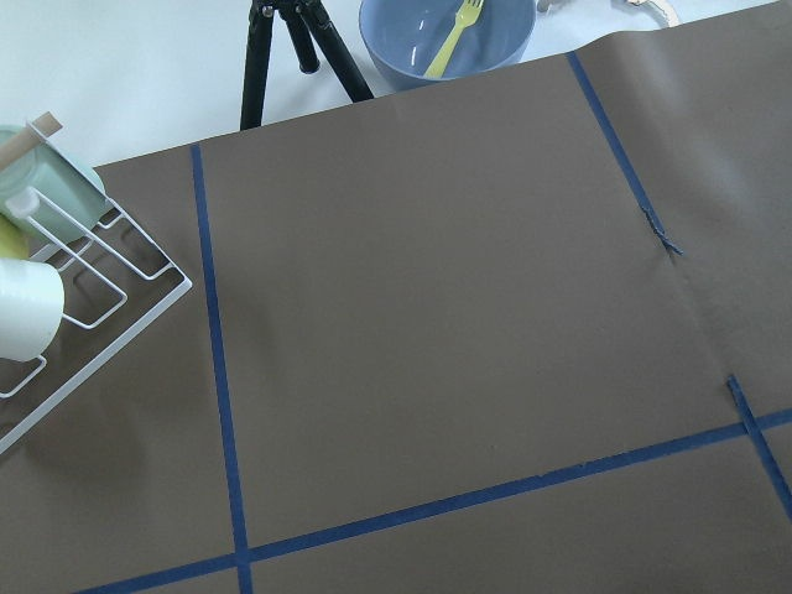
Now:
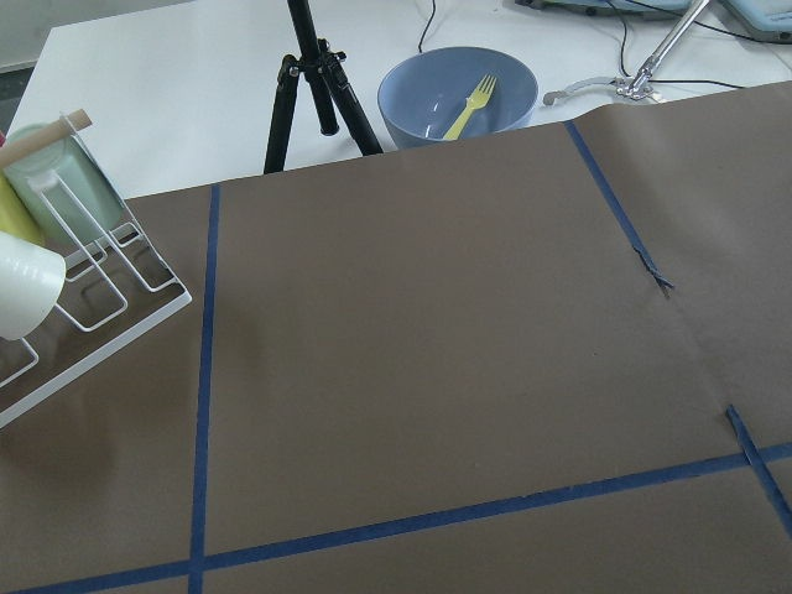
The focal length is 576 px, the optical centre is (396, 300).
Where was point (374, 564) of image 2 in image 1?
[407, 547]
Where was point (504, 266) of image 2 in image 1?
[510, 233]
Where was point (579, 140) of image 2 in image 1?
[583, 78]
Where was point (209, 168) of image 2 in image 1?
[177, 105]
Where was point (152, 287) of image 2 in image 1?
[149, 275]
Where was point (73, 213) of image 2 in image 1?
[57, 219]
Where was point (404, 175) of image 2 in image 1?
[398, 126]
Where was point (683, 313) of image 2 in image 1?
[689, 280]
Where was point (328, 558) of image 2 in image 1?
[364, 544]
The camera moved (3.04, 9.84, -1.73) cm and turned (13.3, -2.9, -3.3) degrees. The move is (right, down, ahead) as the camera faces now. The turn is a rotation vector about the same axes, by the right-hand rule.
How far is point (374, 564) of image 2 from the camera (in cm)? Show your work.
Same point in image 1: (407, 547)
Lens distortion: small
With the camera's turn undone = (407, 547) rotated by (-13.3, 2.9, 3.3) degrees = (419, 728)
Shift in y = 728 − 564 = 164 px
Pixels from centre = 728 − 300 = 428 px
Depth = (focal length × move down − pixels from centre × move ahead) ÷ shift = (576 × 9.84 − 428 × (-1.73)) ÷ 164 = (5667.84 − (-740.44)) ÷ 164 = 6408.28 ÷ 164 = 39.1 cm
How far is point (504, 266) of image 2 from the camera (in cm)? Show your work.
Same point in image 1: (510, 233)
Lens distortion: small
With the camera's turn undone = (510, 233) rotated by (-13.3, 2.9, 3.3) degrees = (541, 375)
Shift in y = 375 − 266 = 109 px
Pixels from centre = 375 − 300 = 75 px
Depth = (focal length × move down − pixels from centre × move ahead) ÷ shift = (576 × 9.84 − 75 × (-1.73)) ÷ 109 = (5667.84 − (-129.75)) ÷ 109 = 5797.59 ÷ 109 = 53.2 cm
